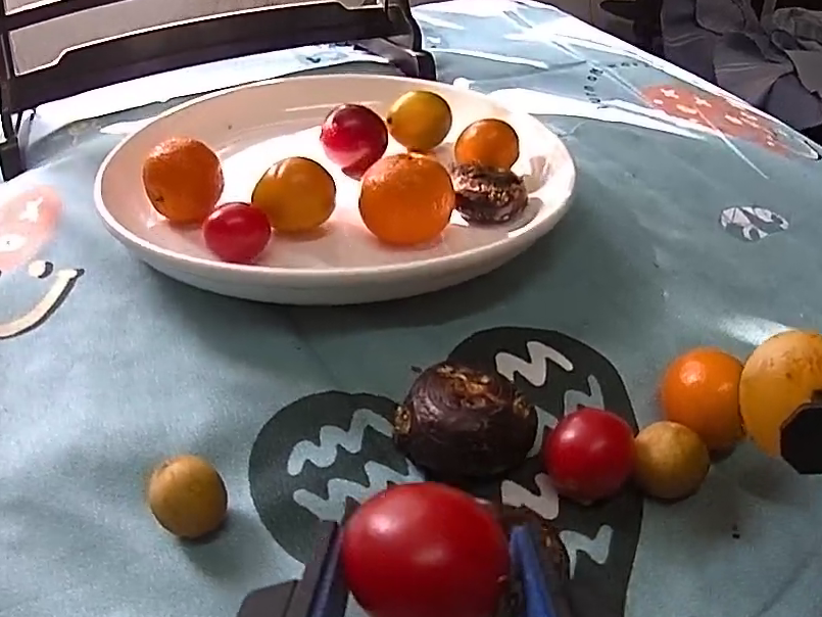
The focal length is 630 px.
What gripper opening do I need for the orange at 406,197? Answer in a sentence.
Width-wise, the orange at 406,197 comes in at 4.4 cm.

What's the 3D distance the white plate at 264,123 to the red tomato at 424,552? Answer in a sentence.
Between the white plate at 264,123 and the red tomato at 424,552, the distance is 36.6 cm.

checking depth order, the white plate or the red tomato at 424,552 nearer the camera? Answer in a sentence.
Between the white plate and the red tomato at 424,552, the one closer to the camera is the red tomato.

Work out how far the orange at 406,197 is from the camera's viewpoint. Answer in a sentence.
The z-distance from the camera to the orange at 406,197 is 27.5 cm.

